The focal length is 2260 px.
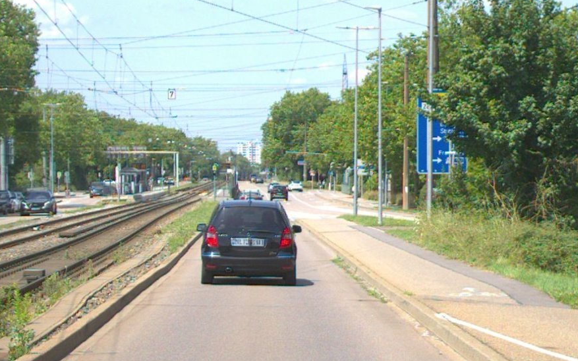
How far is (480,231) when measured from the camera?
51142 mm

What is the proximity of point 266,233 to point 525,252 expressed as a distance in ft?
18.6

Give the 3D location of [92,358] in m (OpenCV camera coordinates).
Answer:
(-1.86, 1.67, 21.39)

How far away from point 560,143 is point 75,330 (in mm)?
27829

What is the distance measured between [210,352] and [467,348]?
2.64 m

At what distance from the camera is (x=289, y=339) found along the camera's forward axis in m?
24.7

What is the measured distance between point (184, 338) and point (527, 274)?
15.5m

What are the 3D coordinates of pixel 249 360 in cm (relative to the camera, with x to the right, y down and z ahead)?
(-38, 169, 2139)

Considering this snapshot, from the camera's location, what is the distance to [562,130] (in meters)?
50.3

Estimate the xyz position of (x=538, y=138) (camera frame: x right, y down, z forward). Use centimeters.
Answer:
(546, -93, 4940)

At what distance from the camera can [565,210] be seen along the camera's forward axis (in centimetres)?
5057

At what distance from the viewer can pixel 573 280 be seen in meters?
35.7

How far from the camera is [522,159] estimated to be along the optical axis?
5035cm

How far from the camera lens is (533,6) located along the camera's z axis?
5045cm

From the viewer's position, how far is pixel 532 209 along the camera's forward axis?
50.2 metres

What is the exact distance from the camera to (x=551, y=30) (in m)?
50.9
